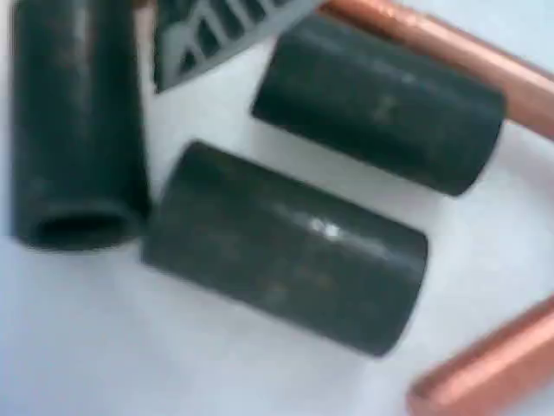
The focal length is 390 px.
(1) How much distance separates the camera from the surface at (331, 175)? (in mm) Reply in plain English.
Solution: The range from the camera to the surface at (331, 175) is 148 mm.
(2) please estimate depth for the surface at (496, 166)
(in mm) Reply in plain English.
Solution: From the viewpoint of this photo, the surface at (496, 166) is 149 mm away.
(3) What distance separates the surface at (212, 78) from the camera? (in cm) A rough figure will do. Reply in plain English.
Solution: The surface at (212, 78) sits 14 cm from the camera.
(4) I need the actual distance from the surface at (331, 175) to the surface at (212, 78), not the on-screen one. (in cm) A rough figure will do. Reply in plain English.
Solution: distance from the surface at (331, 175) to the surface at (212, 78) is roughly 6 cm
